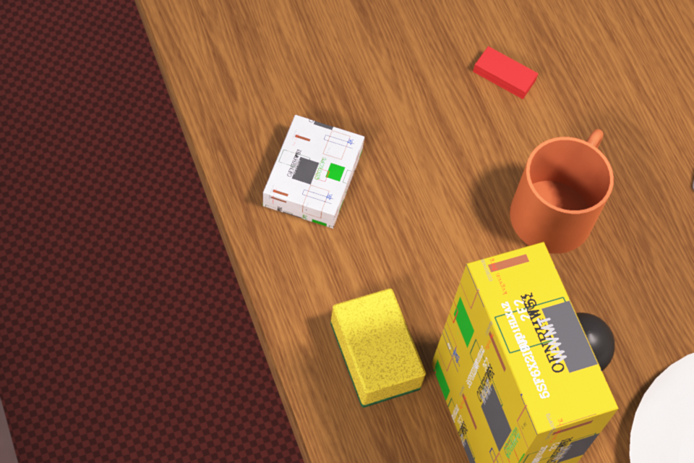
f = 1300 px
foreground pick, point (100, 102) vs the mug at (564, 187) ... mug at (564, 187)
more remote of the box at (520, 364) and the sponge at (377, 347) ... sponge
sensor-to-block at (505, 72) distance (inches) ... 50
point (447, 349) z distance from camera (inches) ... 42
farther from lens, point (502, 432) or point (421, 20) ... point (421, 20)
camera-to-point (327, 202) distance (inches) ... 46
